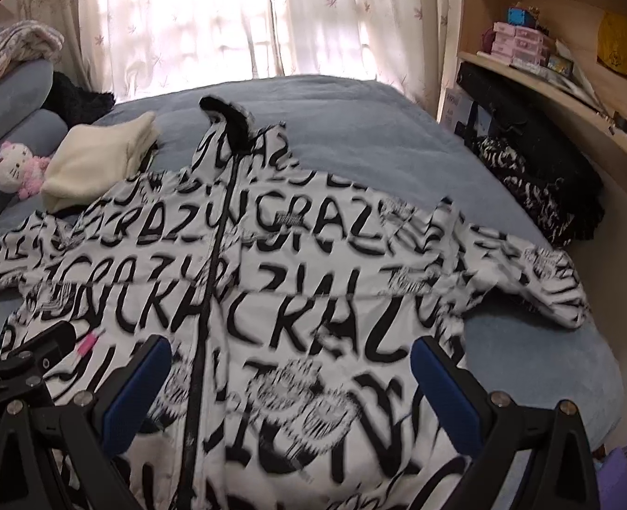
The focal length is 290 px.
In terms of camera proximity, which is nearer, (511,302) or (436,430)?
(436,430)

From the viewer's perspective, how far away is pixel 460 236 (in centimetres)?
38.7

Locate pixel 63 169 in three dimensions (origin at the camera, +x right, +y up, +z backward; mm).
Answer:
(-526, 183, -411)

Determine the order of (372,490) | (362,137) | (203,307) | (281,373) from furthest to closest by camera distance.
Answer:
(362,137) > (203,307) > (281,373) > (372,490)

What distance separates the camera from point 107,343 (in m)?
0.240

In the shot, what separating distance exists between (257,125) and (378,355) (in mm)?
593

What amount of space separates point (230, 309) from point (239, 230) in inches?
4.94

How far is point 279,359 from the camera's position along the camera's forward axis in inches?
9.49

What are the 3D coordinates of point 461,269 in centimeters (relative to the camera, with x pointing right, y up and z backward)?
(19.2, -1.8, -33.5)

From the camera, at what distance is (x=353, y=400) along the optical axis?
0.208 meters

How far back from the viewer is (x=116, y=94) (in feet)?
3.110

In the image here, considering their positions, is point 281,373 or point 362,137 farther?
point 362,137

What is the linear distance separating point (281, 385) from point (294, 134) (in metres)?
0.545

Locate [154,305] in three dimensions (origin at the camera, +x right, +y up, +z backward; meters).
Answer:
(-0.174, -0.056, -0.275)

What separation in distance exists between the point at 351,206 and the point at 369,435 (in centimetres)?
32.3

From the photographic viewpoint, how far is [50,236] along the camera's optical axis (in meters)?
0.332

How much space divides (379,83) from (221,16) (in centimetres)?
73.6

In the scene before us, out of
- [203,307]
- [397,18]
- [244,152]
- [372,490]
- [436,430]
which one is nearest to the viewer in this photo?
[372,490]

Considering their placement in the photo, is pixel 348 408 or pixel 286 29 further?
pixel 286 29

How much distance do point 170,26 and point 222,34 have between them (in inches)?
9.70

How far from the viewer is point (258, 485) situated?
0.145 m

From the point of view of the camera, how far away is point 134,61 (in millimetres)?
879

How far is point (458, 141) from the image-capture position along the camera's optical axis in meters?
0.645
